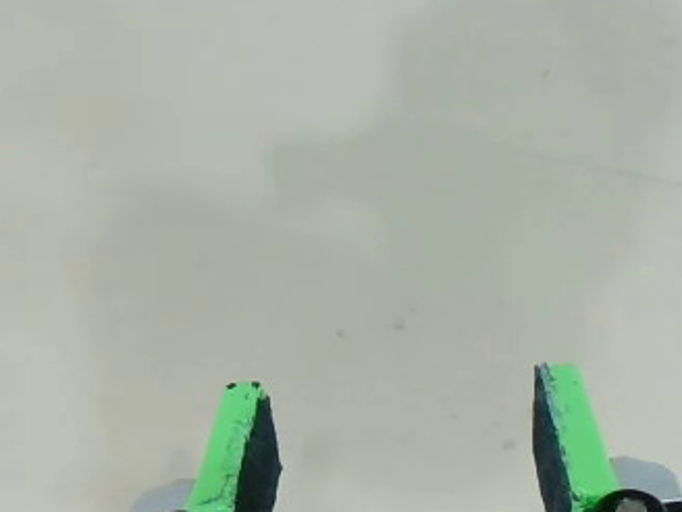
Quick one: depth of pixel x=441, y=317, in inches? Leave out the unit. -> 12.6
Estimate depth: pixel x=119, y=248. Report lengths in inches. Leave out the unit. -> 12.6
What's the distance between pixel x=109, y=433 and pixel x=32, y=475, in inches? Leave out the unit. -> 2.4
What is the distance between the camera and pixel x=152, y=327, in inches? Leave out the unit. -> 13.1
